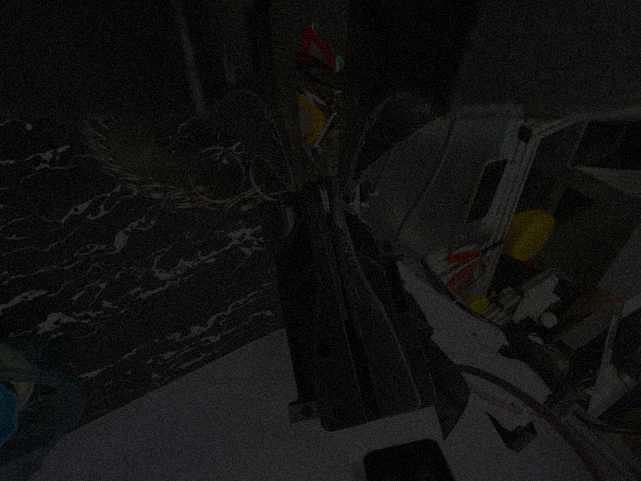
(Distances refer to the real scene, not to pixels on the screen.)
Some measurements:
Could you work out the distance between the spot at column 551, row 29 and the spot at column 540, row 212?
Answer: around 98.6 in
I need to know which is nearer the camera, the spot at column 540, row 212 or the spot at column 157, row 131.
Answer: the spot at column 157, row 131
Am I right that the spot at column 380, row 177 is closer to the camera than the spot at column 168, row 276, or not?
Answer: no
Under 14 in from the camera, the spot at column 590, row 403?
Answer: no
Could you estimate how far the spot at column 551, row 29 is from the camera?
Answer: around 1.2 in
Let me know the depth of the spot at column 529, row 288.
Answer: around 51.3 in
